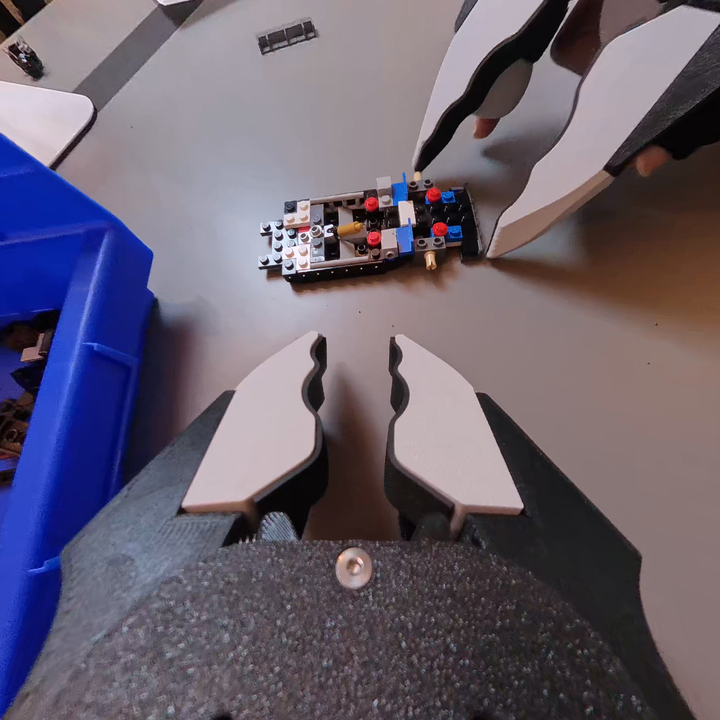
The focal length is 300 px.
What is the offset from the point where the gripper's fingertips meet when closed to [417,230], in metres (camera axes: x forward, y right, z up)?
(0.024, 0.033, 0.062)

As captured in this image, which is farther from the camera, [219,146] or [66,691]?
[219,146]

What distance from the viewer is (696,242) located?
154 mm

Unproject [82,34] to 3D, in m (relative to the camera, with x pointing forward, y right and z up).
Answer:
(0.299, -0.275, 0.323)

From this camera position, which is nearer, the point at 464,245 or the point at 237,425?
the point at 237,425

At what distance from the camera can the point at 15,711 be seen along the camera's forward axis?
0.038m

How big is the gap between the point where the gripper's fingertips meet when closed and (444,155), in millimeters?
143

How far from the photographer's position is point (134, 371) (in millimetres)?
138

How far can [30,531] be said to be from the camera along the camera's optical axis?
3.82 inches

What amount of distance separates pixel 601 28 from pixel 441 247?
10.4cm

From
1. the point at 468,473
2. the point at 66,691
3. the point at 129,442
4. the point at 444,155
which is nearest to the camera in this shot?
the point at 66,691

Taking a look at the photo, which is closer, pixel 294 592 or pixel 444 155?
pixel 294 592

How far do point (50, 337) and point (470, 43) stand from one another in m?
0.265

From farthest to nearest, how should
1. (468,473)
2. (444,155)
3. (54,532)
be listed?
(444,155)
(54,532)
(468,473)

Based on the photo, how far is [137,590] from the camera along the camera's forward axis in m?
0.049

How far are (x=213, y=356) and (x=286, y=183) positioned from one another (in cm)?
12.5

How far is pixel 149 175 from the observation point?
8.72 inches

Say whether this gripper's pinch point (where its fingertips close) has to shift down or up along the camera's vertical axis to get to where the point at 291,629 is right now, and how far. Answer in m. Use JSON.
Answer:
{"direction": "down", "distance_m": 0.047}

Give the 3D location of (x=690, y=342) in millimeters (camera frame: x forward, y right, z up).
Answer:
(139, 153, 8)

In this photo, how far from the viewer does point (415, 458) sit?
72 mm

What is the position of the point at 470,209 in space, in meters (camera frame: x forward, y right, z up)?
(0.170, 0.062, 0.084)

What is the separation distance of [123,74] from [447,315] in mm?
361

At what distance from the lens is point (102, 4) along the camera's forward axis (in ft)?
1.031

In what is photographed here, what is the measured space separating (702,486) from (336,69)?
1.105 ft

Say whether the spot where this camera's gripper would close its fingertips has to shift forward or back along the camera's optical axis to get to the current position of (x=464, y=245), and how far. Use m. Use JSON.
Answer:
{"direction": "forward", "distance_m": 0.020}

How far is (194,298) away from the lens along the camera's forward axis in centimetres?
18.2

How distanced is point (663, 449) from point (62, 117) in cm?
46.1
